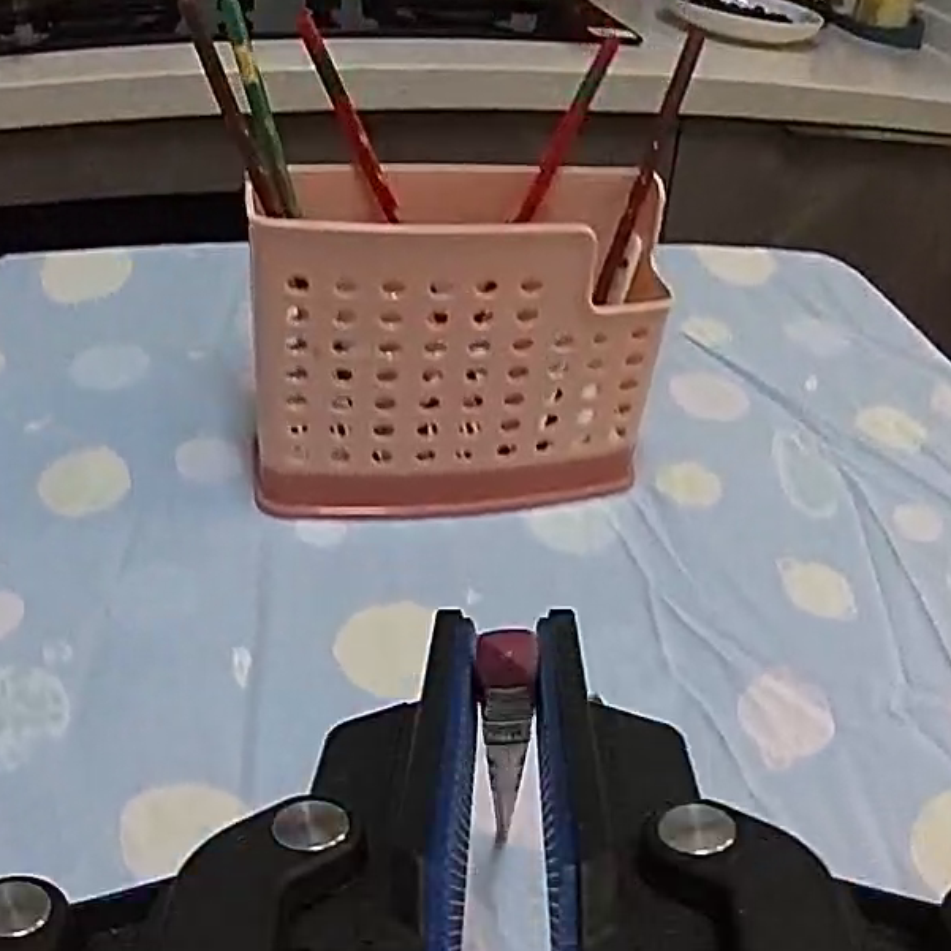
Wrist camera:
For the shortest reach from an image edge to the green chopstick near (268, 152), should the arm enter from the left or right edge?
Left
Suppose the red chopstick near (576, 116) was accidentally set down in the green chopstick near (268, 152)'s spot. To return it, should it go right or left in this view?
Right
